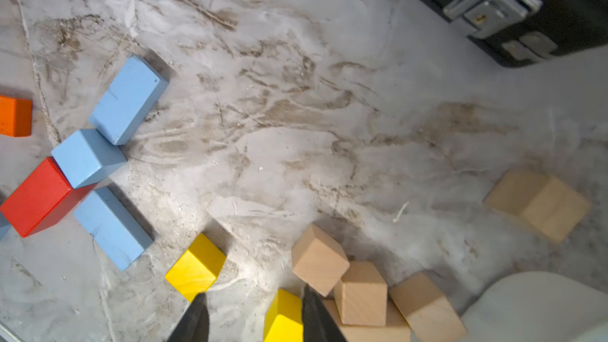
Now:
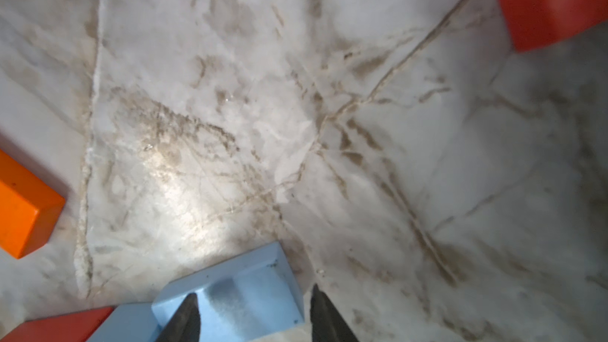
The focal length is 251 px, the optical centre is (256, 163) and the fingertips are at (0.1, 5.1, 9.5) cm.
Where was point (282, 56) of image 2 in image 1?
out of view
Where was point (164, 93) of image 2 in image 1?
[58, 12]
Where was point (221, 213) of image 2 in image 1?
[110, 60]
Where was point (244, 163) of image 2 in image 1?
[109, 26]
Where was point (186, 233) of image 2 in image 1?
[98, 82]
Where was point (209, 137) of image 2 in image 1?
[87, 22]
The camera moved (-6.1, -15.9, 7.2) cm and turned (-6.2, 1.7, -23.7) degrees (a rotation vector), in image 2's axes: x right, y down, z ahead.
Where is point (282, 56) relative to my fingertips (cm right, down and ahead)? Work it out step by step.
Match in image 1: out of view, so can't triangulate
Estimated depth: about 9.8 cm
Right of the camera: about 1.0 cm
Down from the camera: about -3.9 cm
From the fingertips = (right, down, depth) - fingertips = (1.0, -3.9, 9.8) - (0.1, 5.1, 9.5) = (0.9, -9.0, 0.3) cm
Would closing now pinch that exact spot? no
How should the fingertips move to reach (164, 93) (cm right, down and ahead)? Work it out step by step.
Match in image 1: (58, 12)
Lens distortion: small
Corrected for the turn = (58, 12) rotated by (6.2, -1.7, 23.7) degrees = (119, -110)
Shift in y = -110 - 93 = -203 px
Pixels from centre = -110 - 163 = -273 px
Depth = (focal length * move down - pixels from centre * move ahead) / shift = (251 * (-15.9) - (-273) * 7.2) / (-203) = (-3990.9 - (-1965.6)) / (-203) = -2025.3 / (-203) = 10.0 cm
Right of the camera: about -3.7 cm
Down from the camera: about -2.6 cm
From the fingertips = (right, down, depth) - fingertips = (-3.7, -2.6, 10.0) - (0.1, 5.1, 9.5) = (-3.8, -7.7, 0.5) cm
Would closing now pinch that exact spot? no
